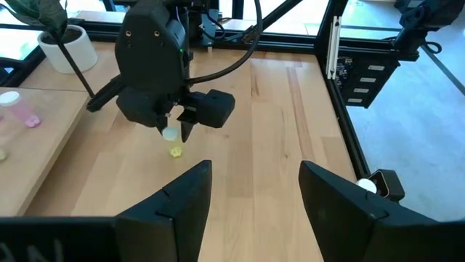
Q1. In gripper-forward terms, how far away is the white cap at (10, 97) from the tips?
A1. Roughly 253 millimetres.

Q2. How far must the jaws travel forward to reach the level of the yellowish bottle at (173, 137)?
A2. The yellowish bottle at (173, 137) is 270 millimetres ahead.

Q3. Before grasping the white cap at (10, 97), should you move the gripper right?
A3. No.

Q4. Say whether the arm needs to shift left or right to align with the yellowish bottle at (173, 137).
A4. The yellowish bottle at (173, 137)? left.

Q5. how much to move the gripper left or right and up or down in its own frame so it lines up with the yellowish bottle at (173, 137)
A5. Move 114 millimetres to the left and 85 millimetres down.

